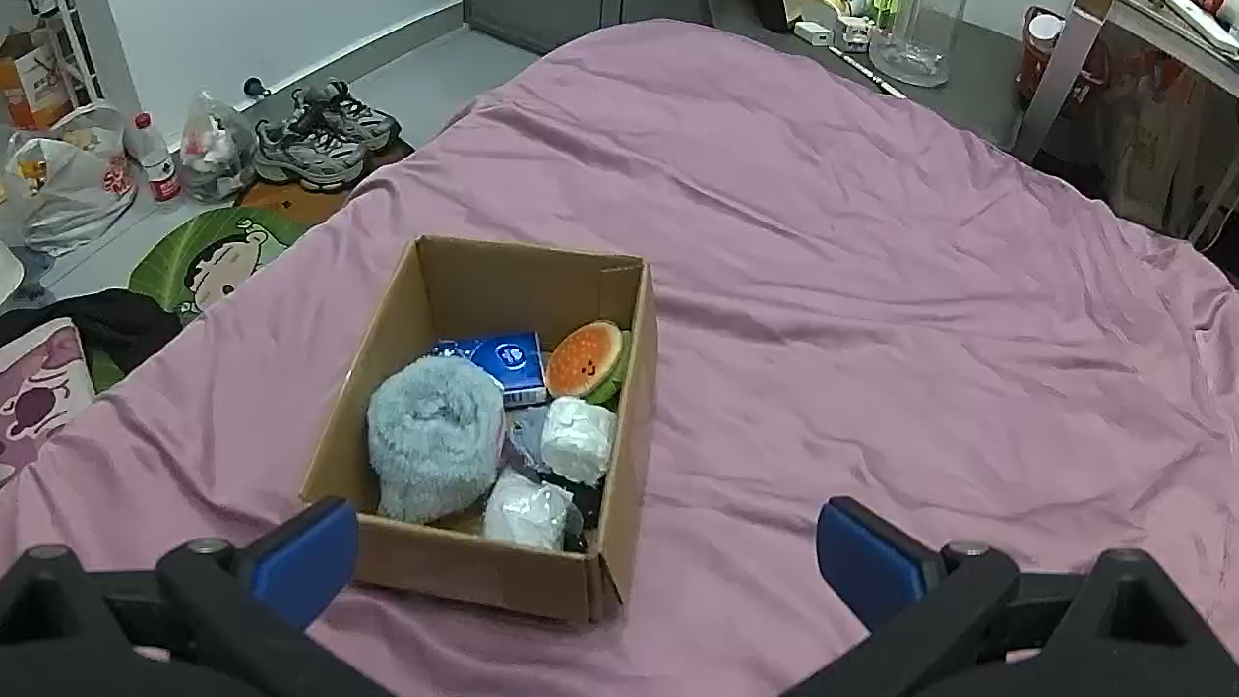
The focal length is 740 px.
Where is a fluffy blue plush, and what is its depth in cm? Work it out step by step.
Location: (436, 421)
Edge pixels: (368, 440), (501, 440)
Apparent span = 501 - 368 = 133 px
Real span: about 7.3 cm
Depth = focal length * real span / apparent span = 740 * 7.3 / 133 = 40.6 cm
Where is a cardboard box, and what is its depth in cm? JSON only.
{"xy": [452, 288], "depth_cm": 47.9}
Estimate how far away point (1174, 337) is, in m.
0.528
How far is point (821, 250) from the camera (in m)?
0.587
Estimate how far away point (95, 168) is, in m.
1.182
